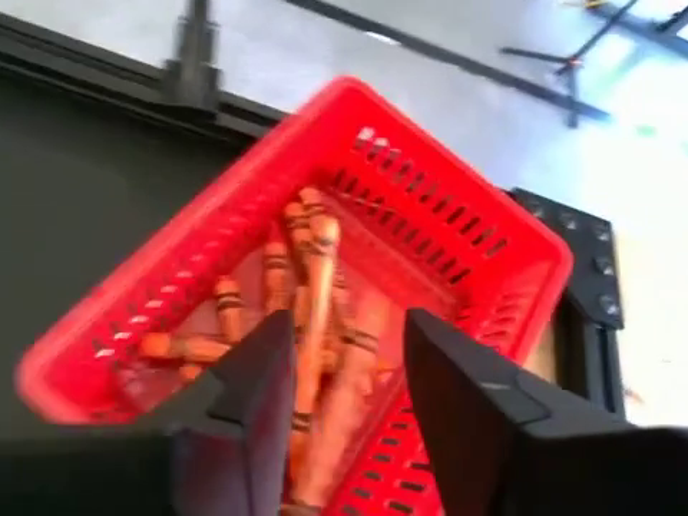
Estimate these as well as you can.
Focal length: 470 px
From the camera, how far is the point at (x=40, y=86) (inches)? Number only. 8.0
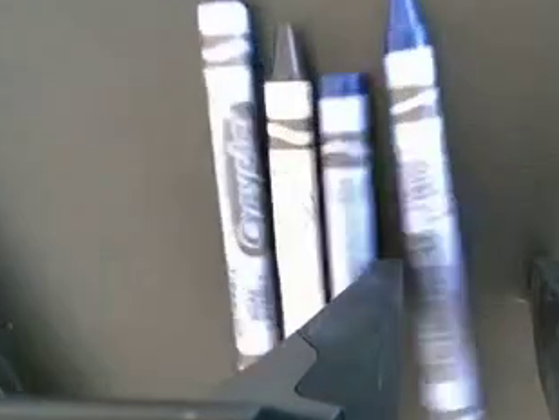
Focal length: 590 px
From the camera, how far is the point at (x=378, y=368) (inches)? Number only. 3.1
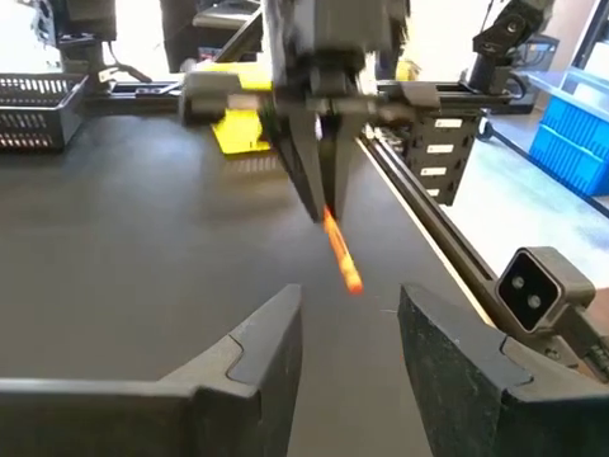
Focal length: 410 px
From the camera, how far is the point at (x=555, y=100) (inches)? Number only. 97.0
